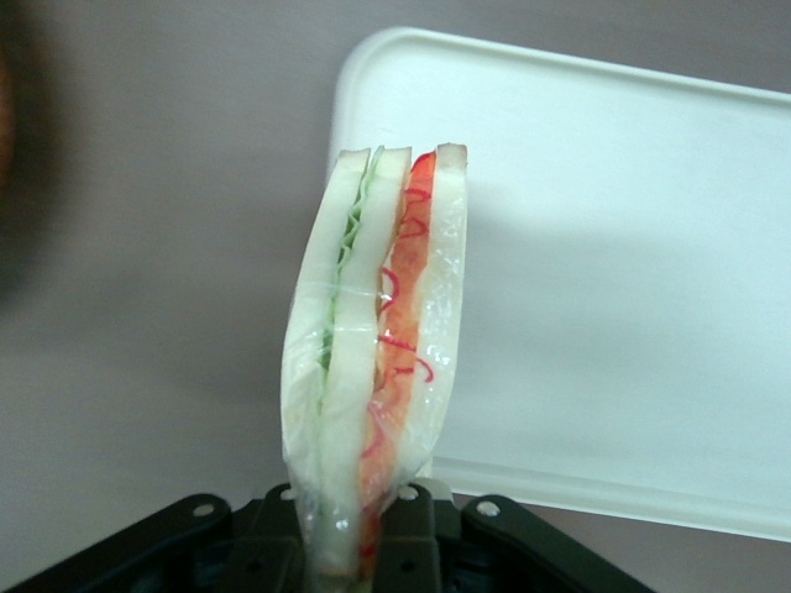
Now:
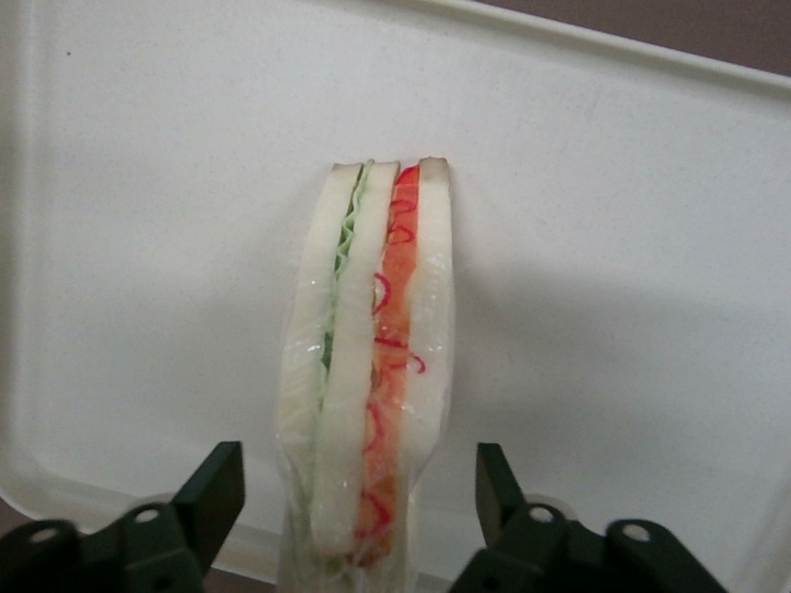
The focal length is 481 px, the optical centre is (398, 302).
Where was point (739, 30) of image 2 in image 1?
out of view
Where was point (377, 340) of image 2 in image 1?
moved
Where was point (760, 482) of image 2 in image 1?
out of view
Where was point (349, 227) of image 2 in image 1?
moved
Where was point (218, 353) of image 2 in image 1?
[491, 343]
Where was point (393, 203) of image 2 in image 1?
moved
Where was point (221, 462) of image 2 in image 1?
on the gripper
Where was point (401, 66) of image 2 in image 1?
[649, 126]
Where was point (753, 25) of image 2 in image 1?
out of view
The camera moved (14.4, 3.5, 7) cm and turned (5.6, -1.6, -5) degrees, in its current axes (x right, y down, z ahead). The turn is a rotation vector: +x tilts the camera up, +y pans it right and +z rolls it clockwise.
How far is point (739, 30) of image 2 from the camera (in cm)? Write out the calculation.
Match in image 1: out of view, so can't triangulate
Estimated depth ≈ 17.0 cm
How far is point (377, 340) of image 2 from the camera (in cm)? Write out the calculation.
Match in image 1: it moved, so can't triangulate
Estimated depth ≈ 13.8 cm
